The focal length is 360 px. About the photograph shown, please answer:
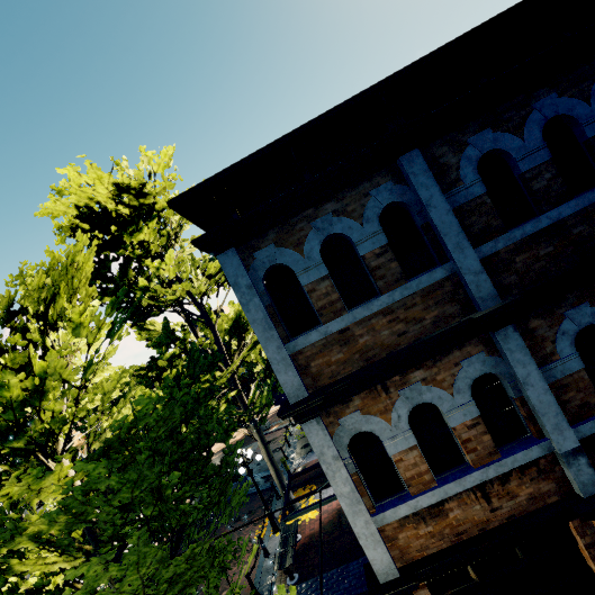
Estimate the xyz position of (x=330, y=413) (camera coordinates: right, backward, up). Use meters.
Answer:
(0.47, -5.39, -1.74)

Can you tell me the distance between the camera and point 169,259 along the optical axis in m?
12.1

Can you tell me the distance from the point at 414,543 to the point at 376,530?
64 centimetres

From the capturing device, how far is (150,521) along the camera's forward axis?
181 inches

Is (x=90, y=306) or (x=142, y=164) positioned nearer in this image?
(x=90, y=306)

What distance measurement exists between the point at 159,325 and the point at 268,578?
11364 millimetres

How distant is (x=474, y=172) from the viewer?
17.6 feet

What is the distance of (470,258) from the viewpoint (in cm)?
519

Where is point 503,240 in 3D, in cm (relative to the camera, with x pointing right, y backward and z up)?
(287, -525, 80)

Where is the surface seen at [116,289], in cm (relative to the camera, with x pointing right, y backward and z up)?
(-585, -1127, 24)

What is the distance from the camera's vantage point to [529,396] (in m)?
5.10

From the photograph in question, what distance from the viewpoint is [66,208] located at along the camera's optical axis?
1229cm

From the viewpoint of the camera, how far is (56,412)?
426 centimetres

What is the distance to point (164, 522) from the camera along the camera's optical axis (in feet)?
14.9

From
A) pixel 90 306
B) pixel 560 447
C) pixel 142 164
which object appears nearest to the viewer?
pixel 560 447

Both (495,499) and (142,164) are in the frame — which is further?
(142,164)

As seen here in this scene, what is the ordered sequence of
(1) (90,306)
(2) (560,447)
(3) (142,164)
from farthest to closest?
(3) (142,164) → (1) (90,306) → (2) (560,447)

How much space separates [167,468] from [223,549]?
53.1 inches

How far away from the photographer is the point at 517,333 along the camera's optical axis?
513 cm

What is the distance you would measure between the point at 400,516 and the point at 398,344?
2.47m

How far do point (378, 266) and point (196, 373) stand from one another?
3770 mm

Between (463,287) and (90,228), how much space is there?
46.3ft

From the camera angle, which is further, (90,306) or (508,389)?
(90,306)
